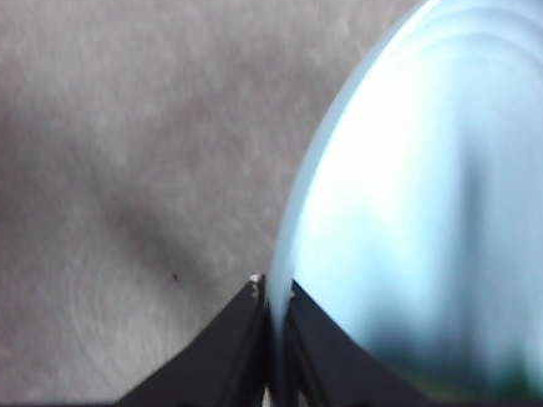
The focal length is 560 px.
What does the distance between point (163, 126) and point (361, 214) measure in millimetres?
222

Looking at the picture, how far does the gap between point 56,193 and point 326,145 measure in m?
0.243

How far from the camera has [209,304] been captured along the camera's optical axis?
32.8 centimetres

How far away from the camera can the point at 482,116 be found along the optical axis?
0.185 meters

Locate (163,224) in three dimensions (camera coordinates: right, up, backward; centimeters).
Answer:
(-6.3, -1.2, -33.4)

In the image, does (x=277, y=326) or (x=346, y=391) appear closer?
(x=346, y=391)

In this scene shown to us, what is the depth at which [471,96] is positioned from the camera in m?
0.180

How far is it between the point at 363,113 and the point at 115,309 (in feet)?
0.687

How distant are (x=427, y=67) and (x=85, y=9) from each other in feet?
0.903

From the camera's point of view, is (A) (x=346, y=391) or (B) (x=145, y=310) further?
(B) (x=145, y=310)

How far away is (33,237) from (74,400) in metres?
0.088

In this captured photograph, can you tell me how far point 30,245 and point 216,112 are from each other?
0.458 ft

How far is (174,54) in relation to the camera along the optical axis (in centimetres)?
37.5

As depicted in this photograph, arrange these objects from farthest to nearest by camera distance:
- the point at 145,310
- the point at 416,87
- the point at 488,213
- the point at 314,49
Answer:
1. the point at 314,49
2. the point at 145,310
3. the point at 488,213
4. the point at 416,87

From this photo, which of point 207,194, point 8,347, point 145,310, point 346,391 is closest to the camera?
point 346,391

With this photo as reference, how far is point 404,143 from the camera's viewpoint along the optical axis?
0.547 ft

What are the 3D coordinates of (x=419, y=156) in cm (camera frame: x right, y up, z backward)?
(4.5, 1.5, -17.2)

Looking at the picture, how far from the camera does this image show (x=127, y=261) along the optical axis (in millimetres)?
321

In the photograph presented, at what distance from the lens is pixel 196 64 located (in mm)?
378

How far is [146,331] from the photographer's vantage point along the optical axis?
31.2 centimetres

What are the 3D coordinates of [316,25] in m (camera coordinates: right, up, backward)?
(0.034, 0.135, -0.422)

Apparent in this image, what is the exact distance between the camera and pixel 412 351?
17.6 centimetres

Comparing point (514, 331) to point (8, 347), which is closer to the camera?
point (514, 331)
